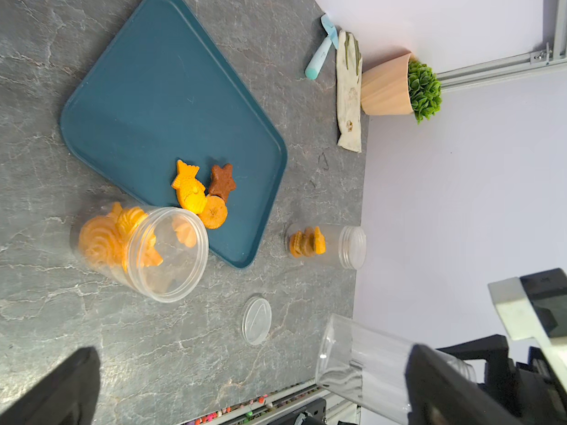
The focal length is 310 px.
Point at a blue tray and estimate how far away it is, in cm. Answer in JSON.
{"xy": [160, 104], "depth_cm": 35.2}
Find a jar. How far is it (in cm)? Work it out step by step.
Location: (325, 244)
Edges: (287, 240), (365, 249)
Span in pixels = √((365 − 287)² + (249 − 240)²) = 79 px
True span ≈ 12.7 cm
Distance = focal length × true span / span in pixels = 310 × 12.7 / 79 = 49.8 cm
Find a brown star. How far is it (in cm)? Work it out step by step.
Location: (221, 185)
Edges: (220, 197), (225, 165)
Span in pixels = √((225 − 220)² + (197 − 165)²) = 32 px
True span ≈ 4.0 cm
Distance = focal length × true span / span in pixels = 310 × 4.0 / 32 = 38.8 cm
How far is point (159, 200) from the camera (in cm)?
35.1
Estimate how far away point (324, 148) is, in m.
0.65
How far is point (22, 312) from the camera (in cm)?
25.5
